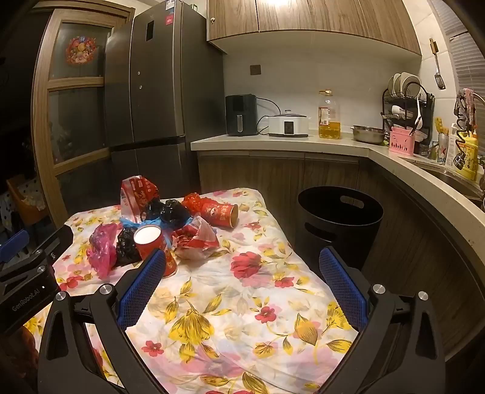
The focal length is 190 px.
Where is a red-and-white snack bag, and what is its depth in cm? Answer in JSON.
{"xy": [196, 241], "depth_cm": 31.1}
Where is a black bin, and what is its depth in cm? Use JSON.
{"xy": [342, 218], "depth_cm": 50.1}
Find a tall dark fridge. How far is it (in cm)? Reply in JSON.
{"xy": [164, 82], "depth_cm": 80.6}
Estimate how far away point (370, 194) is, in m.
0.761
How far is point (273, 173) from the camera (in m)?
0.975
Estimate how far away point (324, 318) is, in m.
0.219
